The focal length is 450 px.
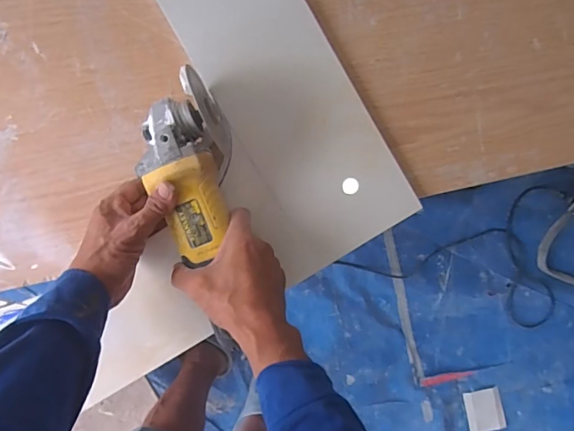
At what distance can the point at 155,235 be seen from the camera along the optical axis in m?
0.524

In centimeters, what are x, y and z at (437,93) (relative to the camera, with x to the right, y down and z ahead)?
(18.5, -15.0, 55.6)

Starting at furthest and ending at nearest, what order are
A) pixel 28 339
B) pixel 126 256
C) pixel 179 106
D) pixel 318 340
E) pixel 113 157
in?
1. pixel 318 340
2. pixel 113 157
3. pixel 179 106
4. pixel 126 256
5. pixel 28 339

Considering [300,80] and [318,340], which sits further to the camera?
[318,340]

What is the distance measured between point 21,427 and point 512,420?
51.38 inches

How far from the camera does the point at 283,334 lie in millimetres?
395

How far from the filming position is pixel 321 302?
1169mm

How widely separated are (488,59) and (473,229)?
719mm

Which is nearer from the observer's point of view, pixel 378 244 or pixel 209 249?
pixel 209 249

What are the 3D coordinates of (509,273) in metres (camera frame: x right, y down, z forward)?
(0.599, 0.157, 1.210)

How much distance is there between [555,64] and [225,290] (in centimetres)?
49.8

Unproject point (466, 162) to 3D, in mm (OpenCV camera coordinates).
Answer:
(223, -66, 561)

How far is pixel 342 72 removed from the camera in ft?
1.764

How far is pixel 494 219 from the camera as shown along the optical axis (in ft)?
3.977

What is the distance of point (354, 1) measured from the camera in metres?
0.551

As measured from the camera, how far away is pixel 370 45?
54.7 cm

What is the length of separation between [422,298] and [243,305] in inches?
34.99

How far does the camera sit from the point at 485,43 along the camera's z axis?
1.851 feet

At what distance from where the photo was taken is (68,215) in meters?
0.533

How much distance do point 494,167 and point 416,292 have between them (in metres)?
0.682

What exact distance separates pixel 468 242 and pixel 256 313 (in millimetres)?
956

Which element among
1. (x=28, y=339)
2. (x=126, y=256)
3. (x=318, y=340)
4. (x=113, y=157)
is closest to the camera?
(x=28, y=339)

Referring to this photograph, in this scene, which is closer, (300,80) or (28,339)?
(28,339)
